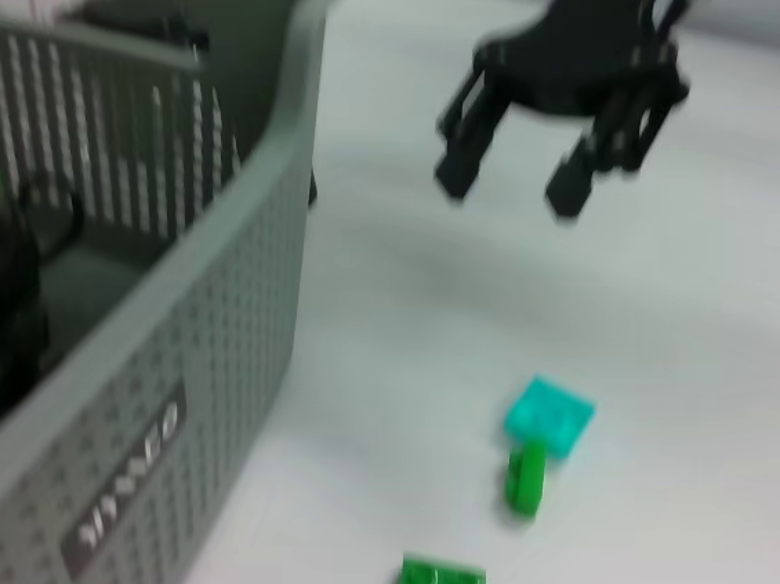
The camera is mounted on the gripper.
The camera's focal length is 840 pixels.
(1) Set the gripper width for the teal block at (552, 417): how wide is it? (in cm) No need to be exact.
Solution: 3cm
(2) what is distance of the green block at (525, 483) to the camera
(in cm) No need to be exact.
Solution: 34cm
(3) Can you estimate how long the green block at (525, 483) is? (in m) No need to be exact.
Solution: 0.03m
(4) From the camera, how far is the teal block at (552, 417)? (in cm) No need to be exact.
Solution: 38cm
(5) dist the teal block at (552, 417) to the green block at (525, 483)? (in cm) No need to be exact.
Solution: 5cm
